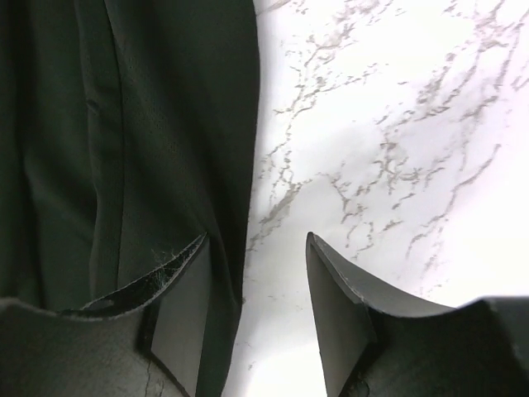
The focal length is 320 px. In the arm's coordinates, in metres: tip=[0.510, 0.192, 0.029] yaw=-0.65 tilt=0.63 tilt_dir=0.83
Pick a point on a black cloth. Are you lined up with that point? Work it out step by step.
Black cloth: pixel (129, 97)
Where the gripper would land if lowered vertically: (257, 233)
Error right in the picture ≈ -0.055 m
Error up in the picture ≈ 0.065 m
Picture right, in the arm's axes = (cos(yaw), sin(yaw)) = (cos(-0.65), sin(-0.65)) = (0.796, -0.605)
Picture up, in the arm's axes = (-sin(yaw), cos(yaw)) = (0.605, 0.796)
Move = error right × picture right + error up × picture up = -0.055 × (0.796, -0.605) + 0.065 × (0.605, 0.796) = (-0.004, 0.085) m
Target = tip + move = (0.510, 0.192) + (-0.004, 0.085) = (0.506, 0.277) m
Length of the move = √((-0.004)² + 0.085²) = 0.085 m
Lined up (within 0.02 m)? 0.085 ≥ 0.02, so no
